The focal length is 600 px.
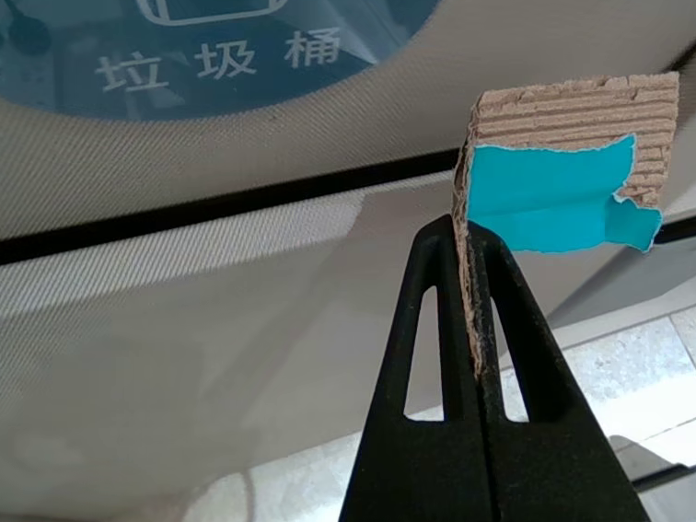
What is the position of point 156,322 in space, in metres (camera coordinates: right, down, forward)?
(-0.070, 0.023, 0.228)

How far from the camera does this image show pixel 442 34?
0.460ft

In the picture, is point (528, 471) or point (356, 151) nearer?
point (528, 471)

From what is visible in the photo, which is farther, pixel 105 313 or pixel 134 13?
pixel 105 313

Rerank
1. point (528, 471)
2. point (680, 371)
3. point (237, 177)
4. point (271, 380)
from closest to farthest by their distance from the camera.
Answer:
1. point (528, 471)
2. point (237, 177)
3. point (271, 380)
4. point (680, 371)

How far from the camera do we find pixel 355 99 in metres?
0.156

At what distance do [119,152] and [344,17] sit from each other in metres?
0.063

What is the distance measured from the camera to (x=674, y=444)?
73.3 centimetres

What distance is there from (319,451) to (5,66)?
0.629m

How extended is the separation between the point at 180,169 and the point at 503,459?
0.395ft

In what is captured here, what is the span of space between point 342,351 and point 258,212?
17.9cm

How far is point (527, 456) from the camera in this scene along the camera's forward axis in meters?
0.076

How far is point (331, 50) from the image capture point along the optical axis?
0.134 metres

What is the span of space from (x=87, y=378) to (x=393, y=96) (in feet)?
0.609

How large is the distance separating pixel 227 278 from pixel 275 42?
10.2cm

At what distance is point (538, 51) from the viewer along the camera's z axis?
159 millimetres

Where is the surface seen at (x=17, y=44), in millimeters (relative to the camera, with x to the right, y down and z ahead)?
(-57, -37, 108)

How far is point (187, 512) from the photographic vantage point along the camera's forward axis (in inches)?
25.96

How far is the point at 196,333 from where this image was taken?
0.250m

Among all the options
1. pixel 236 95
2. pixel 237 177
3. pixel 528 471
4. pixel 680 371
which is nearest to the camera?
pixel 528 471

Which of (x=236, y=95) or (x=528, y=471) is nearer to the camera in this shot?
(x=528, y=471)

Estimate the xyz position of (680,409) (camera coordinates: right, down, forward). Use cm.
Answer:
(44.6, 19.9, 75.3)

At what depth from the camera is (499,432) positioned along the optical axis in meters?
0.080
